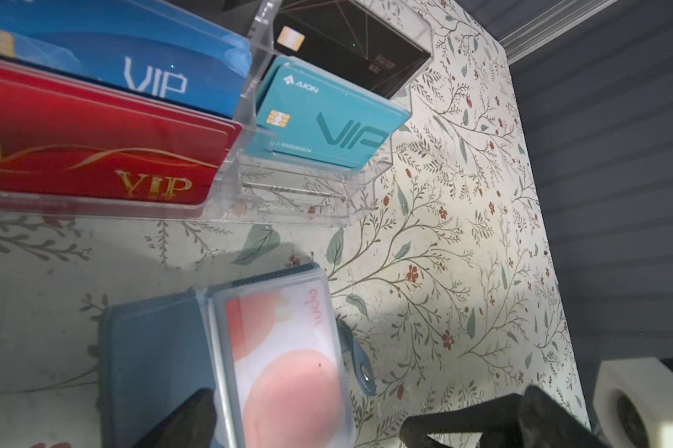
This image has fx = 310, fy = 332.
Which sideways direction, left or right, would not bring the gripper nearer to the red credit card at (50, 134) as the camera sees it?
right

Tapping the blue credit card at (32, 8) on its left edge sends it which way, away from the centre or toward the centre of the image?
toward the centre

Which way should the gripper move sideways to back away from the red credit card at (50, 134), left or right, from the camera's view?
right

